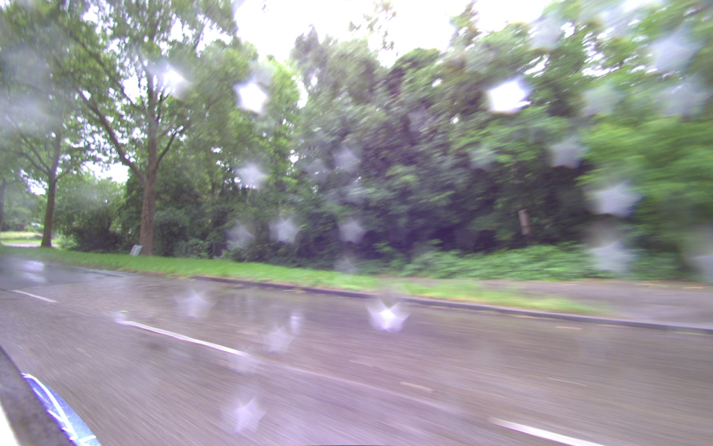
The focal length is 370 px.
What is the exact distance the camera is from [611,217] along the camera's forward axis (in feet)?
45.1

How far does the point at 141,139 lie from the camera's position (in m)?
25.7

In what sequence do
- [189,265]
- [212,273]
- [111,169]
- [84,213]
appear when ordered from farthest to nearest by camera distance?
[84,213], [111,169], [189,265], [212,273]

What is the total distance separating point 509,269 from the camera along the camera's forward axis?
35.7ft

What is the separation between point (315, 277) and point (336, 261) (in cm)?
684

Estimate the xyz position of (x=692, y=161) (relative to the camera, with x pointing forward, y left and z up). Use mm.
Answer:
(8298, -7634, 1317)

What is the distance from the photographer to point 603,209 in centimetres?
1368

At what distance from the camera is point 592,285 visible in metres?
7.85

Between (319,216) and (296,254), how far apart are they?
404 cm

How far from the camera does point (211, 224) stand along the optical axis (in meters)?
32.6

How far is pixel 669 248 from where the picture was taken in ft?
32.9

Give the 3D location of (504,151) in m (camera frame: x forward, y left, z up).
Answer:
(11.27, -4.69, 2.07)

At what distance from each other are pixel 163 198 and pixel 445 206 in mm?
25460

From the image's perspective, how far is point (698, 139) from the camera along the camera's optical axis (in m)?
8.52

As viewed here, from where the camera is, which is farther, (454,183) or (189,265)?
(454,183)

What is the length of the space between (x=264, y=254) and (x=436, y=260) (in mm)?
12890

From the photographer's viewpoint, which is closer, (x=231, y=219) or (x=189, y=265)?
(x=189, y=265)

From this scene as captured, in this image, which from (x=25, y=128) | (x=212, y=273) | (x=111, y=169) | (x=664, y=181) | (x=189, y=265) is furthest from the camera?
(x=111, y=169)

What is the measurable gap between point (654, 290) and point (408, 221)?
7.74m

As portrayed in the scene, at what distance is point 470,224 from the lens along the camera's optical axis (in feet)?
50.7

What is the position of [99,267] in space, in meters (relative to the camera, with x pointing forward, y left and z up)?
(14.81, 10.05, -1.79)

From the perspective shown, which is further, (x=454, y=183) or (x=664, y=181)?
(x=454, y=183)

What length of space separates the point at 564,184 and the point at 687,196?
5163mm
